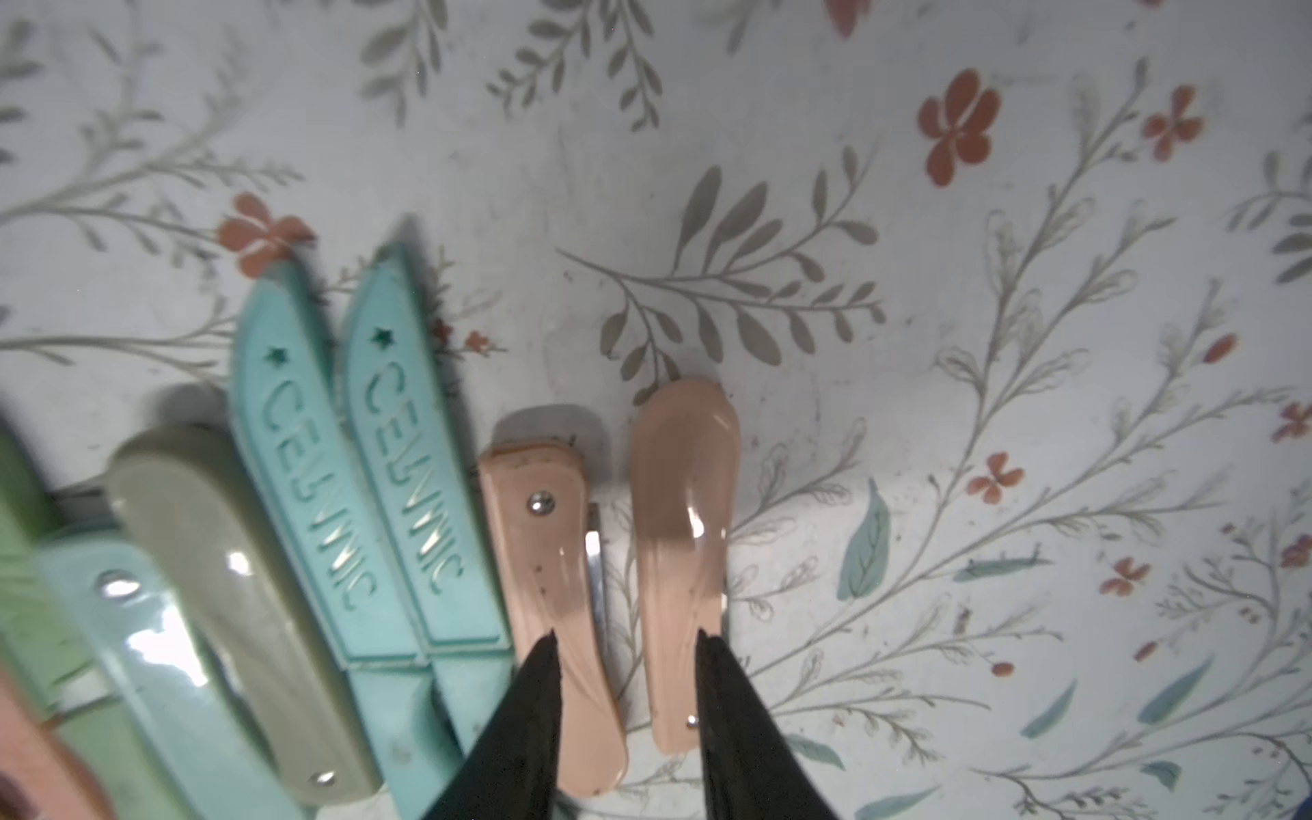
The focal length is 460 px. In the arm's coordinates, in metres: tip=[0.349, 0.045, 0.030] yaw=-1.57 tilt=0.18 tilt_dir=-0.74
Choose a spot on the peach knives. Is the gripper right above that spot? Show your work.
Peach knives: pixel (540, 554)
Spot straight below the gripper: (627, 586)
Error right in the image ≈ -0.020 m
Error up in the image ≈ 0.018 m
Image right, in the arm's axes = (cos(yaw), sin(yaw)) = (cos(-1.57), sin(-1.57)) = (0.001, -1.000)
Image up, in the arm's axes = (-sin(yaw), cos(yaw)) = (1.000, 0.001)
Move = error right × image right + error up × image up = -0.020 × (0.001, -1.000) + 0.018 × (1.000, 0.001) = (0.018, 0.020) m
Target = tip + move = (0.349, 0.045) + (0.018, 0.020) = (0.367, 0.065) m
Length of the move = √(0.018² + 0.020²) = 0.027 m
Lined up (within 0.02 m)? 0.027 ≥ 0.02, so no
